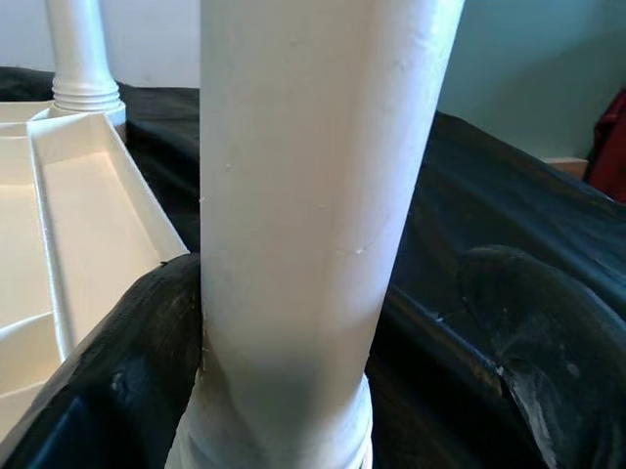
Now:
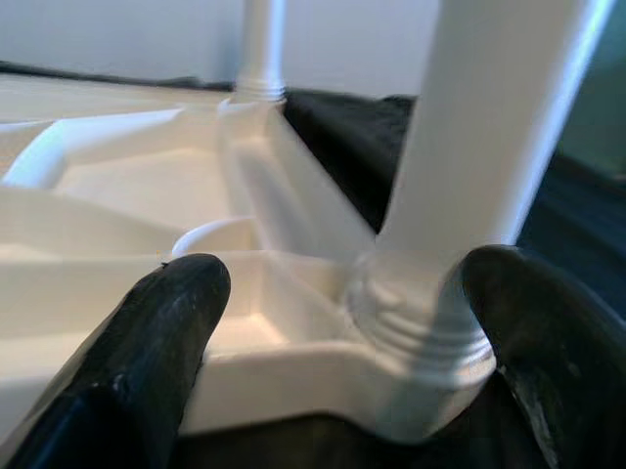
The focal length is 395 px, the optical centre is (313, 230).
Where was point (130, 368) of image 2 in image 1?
on the gripper
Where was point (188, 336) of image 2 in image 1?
on the gripper
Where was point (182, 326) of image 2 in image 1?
on the gripper
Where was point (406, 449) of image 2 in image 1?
out of view
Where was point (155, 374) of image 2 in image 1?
on the gripper
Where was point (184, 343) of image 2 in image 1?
on the gripper
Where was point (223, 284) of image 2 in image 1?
on the gripper
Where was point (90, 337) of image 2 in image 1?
on the gripper
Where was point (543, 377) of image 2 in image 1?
on the gripper
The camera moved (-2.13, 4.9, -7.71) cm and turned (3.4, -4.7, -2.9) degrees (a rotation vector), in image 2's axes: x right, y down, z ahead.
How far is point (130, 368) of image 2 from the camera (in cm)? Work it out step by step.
Same point in image 1: it moves with the camera, so can't triangulate
Depth ≈ 5.8 cm
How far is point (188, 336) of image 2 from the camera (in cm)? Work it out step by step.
Same point in image 1: it moves with the camera, so can't triangulate
Depth ≈ 7.5 cm
